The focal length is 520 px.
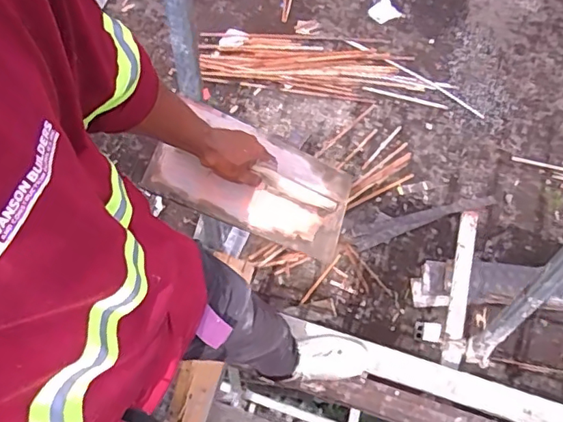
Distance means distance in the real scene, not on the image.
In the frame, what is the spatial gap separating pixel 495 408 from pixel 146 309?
1.155m

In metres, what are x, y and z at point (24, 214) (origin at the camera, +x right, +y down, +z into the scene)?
(-0.137, 0.002, 0.272)

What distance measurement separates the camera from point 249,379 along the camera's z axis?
2.722 meters

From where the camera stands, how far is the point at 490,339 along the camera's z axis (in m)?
1.333

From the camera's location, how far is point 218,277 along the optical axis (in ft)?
2.461

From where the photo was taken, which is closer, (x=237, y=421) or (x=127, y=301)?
(x=127, y=301)

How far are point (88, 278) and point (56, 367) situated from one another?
7.0 cm

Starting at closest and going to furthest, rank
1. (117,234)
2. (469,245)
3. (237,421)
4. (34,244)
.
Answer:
(34,244) < (117,234) < (237,421) < (469,245)

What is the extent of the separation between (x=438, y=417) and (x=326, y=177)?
783 millimetres

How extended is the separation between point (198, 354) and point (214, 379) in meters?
0.532

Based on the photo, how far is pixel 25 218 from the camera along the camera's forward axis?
273 mm

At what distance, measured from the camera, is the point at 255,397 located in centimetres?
269.3

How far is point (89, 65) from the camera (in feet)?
1.339

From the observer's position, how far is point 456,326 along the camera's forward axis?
145.1 centimetres

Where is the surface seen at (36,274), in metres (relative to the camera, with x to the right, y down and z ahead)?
(-0.141, 0.037, 0.295)

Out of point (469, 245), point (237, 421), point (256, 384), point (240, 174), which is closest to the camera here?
point (240, 174)

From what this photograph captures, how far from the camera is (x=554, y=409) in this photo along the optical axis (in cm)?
133.2

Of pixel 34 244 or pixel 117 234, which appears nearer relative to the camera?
pixel 34 244

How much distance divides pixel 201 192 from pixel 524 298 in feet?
2.572

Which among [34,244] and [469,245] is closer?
[34,244]

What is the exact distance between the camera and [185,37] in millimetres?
938

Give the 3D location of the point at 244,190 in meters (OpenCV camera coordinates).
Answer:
(-0.059, -0.033, 0.821)

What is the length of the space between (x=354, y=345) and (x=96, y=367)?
40.83 inches
